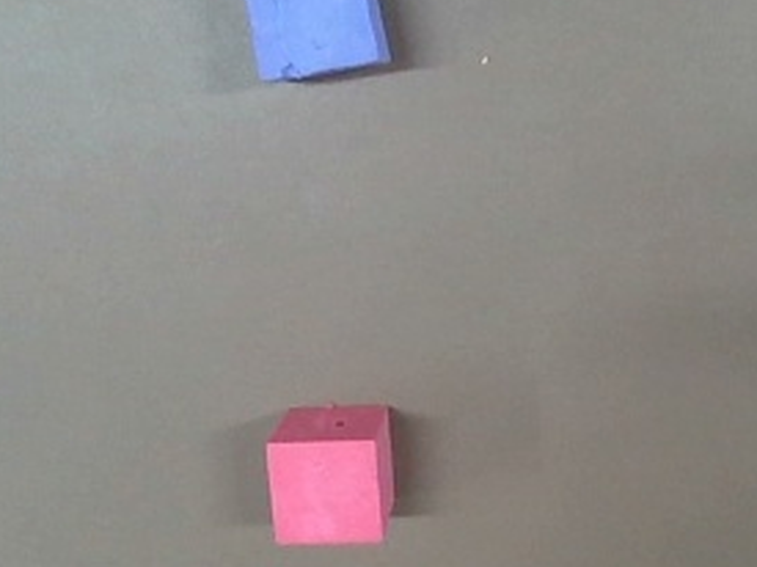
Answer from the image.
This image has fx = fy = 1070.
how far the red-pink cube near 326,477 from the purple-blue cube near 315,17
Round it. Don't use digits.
twenty-four centimetres

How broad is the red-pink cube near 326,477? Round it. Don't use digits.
seven centimetres

